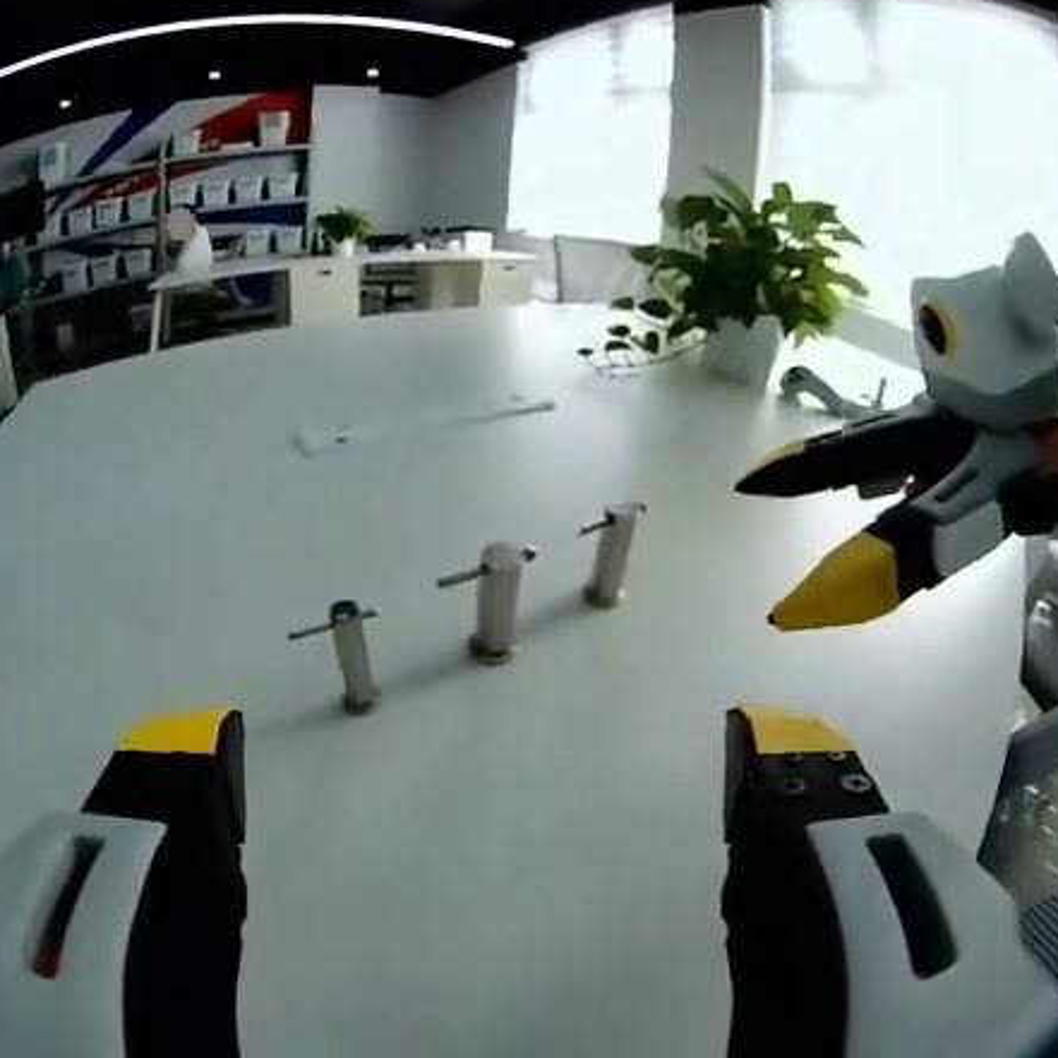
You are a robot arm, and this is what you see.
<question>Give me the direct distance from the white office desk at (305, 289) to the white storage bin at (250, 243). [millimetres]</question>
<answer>2465 mm</answer>
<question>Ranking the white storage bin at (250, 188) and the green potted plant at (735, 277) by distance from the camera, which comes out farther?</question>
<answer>The white storage bin</answer>
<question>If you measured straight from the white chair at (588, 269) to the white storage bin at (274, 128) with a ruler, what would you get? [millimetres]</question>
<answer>4359 mm</answer>
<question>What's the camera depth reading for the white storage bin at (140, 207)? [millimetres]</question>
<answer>3600 mm</answer>
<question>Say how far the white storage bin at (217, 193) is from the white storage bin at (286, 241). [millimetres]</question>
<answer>925 mm</answer>
